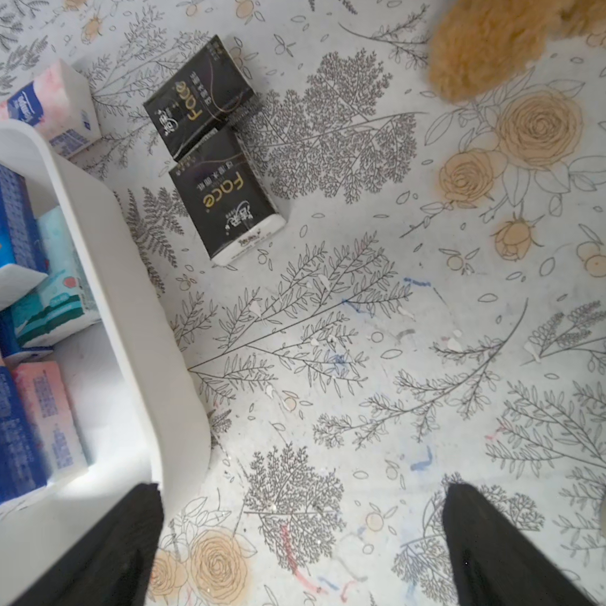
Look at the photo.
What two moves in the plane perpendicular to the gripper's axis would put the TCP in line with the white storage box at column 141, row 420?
left by 73 millimetres, down by 29 millimetres
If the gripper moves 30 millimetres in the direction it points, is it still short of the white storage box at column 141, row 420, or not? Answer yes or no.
yes
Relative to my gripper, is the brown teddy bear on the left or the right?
right
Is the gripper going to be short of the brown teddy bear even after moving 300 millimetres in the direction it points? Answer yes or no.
no
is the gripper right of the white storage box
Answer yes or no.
yes
